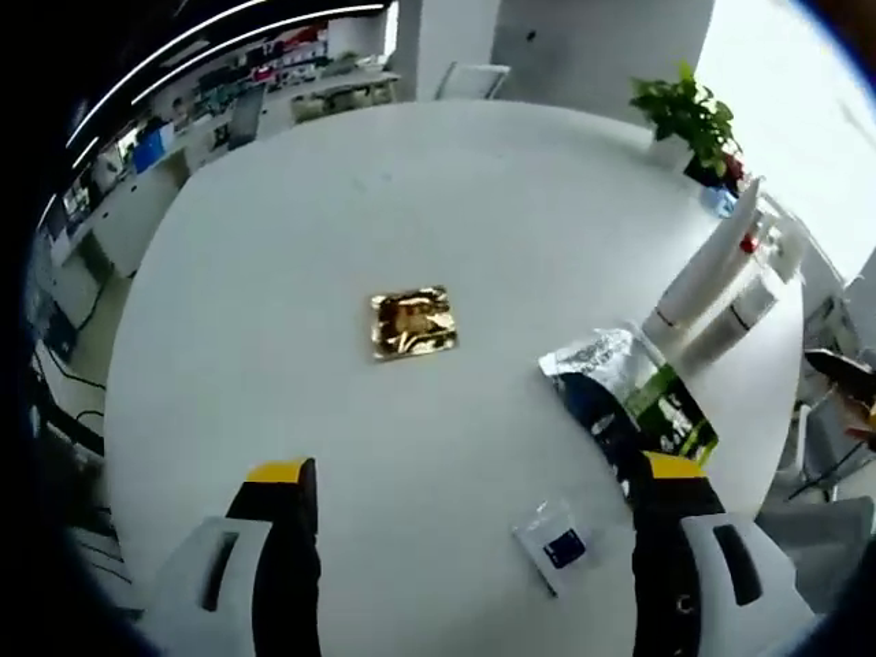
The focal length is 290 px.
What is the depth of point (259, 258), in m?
0.250
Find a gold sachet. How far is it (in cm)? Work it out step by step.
Location: (414, 323)
Edges: (371, 329), (452, 316)
Size in the image = √((452 − 371)² + (329 − 316)²) = 82 px
Physical size ≈ 6.4 cm
Depth = focal length × physical size ÷ size in the image = 290 × 6.4 ÷ 82 = 22.6 cm
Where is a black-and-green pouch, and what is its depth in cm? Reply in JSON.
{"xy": [634, 397], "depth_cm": 19.6}
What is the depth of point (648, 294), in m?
0.269
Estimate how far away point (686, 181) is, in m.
0.610
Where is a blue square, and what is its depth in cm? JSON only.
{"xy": [555, 544], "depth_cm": 14.0}
